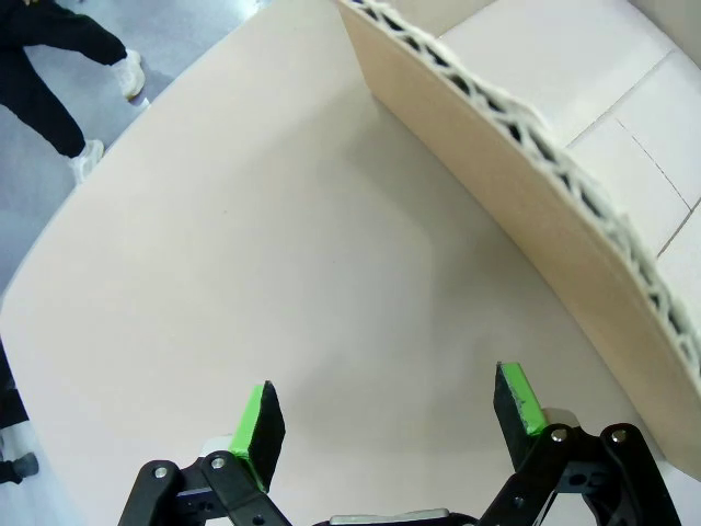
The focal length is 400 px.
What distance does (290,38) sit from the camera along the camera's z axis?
291 mm

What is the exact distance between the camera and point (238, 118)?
29.1 centimetres

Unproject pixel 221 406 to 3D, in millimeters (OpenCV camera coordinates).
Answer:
(-91, 100, 265)

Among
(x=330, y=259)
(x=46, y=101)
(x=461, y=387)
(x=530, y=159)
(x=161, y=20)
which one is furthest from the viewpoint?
(x=161, y=20)

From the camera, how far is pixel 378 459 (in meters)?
0.236

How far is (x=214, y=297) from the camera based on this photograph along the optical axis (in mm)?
276

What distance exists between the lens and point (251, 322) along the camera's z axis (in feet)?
0.876

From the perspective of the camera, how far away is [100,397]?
0.958ft

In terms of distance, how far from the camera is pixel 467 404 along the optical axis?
0.752 feet

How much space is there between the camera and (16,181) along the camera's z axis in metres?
1.637

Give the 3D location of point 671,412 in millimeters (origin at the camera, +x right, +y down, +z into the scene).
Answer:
(165, 74, 143)

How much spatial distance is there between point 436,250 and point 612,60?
0.212 meters

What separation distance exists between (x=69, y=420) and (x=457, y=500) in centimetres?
35.2

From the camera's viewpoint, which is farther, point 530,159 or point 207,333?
point 207,333

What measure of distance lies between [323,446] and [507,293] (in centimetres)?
15.5

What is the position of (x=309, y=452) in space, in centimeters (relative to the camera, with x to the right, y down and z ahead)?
(-2.6, 12.4, 24.7)

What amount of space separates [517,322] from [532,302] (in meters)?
0.016

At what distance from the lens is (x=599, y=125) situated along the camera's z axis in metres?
0.227

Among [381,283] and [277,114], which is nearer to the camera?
[381,283]

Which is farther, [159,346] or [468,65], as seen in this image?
[159,346]

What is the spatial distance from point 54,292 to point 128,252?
0.117 m

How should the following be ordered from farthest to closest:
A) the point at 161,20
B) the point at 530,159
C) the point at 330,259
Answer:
the point at 161,20, the point at 330,259, the point at 530,159

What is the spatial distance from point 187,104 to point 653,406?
15.95 inches
